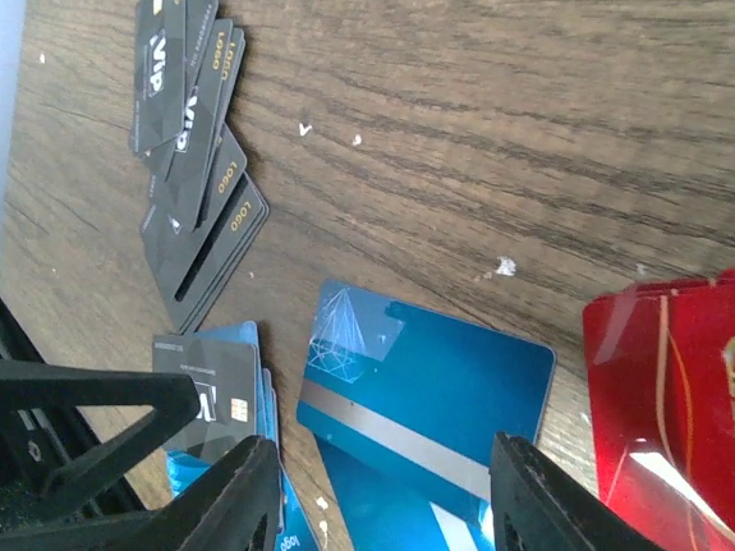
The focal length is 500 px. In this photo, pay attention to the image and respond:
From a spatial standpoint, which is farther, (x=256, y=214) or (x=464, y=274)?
(x=256, y=214)

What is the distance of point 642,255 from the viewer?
11.2 centimetres

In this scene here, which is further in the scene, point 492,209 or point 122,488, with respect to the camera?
point 122,488

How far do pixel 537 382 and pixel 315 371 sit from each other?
81 mm

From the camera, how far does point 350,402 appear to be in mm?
166

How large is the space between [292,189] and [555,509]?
0.150 metres

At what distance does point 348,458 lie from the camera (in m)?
0.167

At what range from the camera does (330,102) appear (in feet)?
0.580

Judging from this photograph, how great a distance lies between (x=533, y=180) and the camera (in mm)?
129

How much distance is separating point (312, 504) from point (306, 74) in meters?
0.159

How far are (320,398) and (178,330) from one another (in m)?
0.099

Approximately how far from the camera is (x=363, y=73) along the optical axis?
0.167 m

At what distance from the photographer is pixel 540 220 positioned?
5.03 inches

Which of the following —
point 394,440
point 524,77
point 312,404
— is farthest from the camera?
point 312,404

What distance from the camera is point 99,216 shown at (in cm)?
30.3

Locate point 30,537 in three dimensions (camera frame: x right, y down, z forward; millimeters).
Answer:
(-64, 50, 94)

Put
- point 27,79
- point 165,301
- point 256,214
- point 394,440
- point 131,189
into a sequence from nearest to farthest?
1. point 394,440
2. point 256,214
3. point 165,301
4. point 131,189
5. point 27,79

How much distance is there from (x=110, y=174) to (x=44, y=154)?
11.5cm

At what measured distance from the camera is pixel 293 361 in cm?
19.0

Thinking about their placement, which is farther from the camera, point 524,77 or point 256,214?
point 256,214

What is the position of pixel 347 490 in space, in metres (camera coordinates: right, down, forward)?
(-0.007, 0.073, 0.167)

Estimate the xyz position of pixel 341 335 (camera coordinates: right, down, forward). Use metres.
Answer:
(-0.009, 0.021, 0.170)

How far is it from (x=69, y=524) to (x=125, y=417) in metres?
0.200
